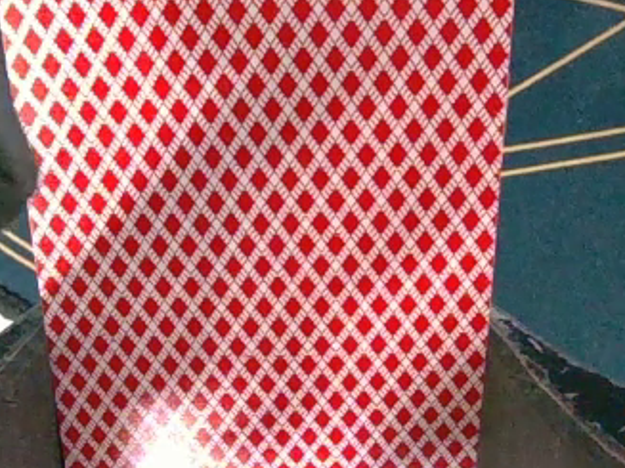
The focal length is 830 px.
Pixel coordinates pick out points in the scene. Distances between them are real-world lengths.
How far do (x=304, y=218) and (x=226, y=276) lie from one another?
0.044 ft

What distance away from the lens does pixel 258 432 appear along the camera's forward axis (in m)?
0.12

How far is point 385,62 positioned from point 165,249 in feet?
0.12

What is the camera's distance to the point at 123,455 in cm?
7.6

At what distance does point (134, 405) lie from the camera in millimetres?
90

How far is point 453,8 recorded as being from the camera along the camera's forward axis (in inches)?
3.96

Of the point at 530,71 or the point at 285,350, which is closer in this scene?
the point at 285,350

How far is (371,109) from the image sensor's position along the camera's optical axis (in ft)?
0.35

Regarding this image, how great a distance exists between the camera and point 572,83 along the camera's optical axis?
0.24 meters

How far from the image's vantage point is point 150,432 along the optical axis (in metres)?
0.08

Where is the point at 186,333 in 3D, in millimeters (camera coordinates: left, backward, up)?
(18, -115, -14)

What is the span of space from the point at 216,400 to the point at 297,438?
0.03m

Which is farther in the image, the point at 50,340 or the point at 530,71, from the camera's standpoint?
the point at 530,71

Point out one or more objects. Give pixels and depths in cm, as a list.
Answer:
- playing card (257,170): 10.8 cm

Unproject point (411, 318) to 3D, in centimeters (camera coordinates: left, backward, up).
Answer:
(-1.4, -11.6, -1.2)

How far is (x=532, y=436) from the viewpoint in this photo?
0.10 metres

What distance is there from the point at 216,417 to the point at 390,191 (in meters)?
0.04

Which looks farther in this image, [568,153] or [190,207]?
[568,153]
